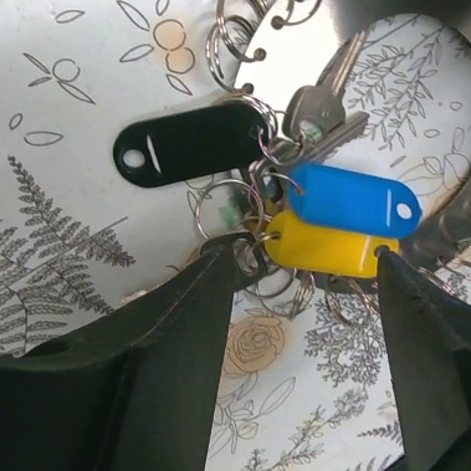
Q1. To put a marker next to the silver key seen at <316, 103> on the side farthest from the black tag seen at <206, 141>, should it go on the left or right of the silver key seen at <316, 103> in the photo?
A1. Right

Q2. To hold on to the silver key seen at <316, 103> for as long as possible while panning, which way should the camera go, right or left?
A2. Right

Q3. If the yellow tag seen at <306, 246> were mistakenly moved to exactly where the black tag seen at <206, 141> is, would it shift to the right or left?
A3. Left

